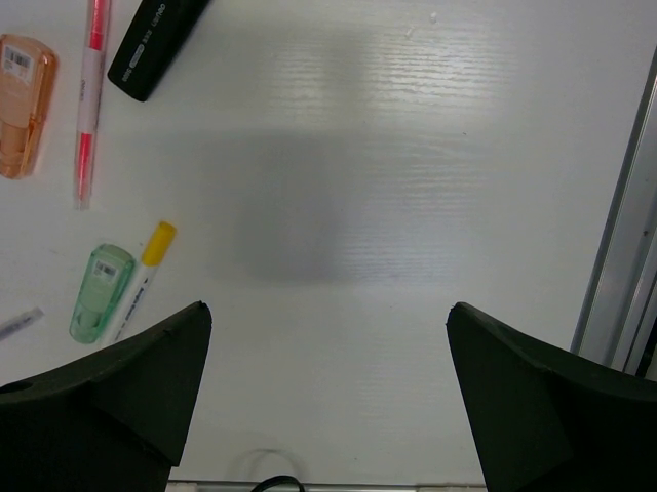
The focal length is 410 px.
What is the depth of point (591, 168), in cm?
25.0
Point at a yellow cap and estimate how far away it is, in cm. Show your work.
Location: (162, 236)
Edges: (147, 266), (170, 223)
Span in the image = √((170 - 147)² + (266 - 223)²) = 49 px
True span ≈ 3.4 cm
Distance from the camera = focal length · true span / span in the image = 410 · 3.4 / 49 = 28.4 cm
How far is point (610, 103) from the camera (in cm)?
23.4
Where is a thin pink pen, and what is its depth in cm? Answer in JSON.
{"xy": [89, 110], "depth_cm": 23.8}
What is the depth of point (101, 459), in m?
0.08
